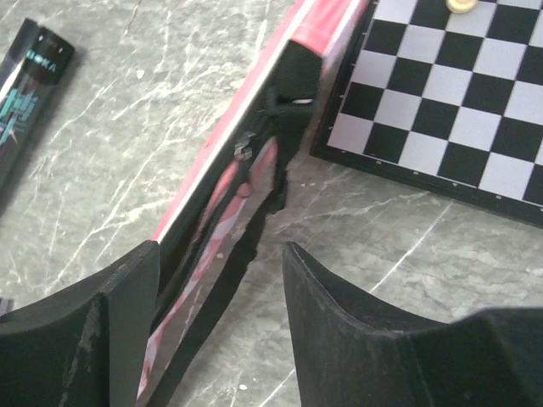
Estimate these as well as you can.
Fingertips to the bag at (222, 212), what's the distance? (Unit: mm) 48 millimeters
